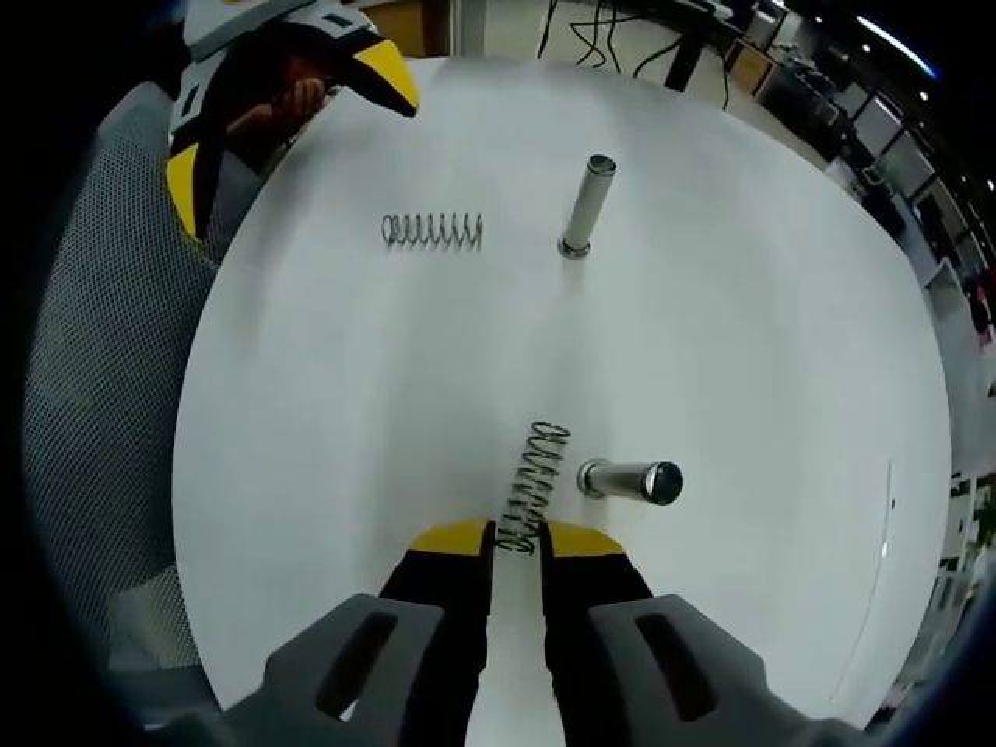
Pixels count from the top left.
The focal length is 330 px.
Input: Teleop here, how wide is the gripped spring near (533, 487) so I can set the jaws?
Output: 1.7cm
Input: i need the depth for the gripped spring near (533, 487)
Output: 12.8cm
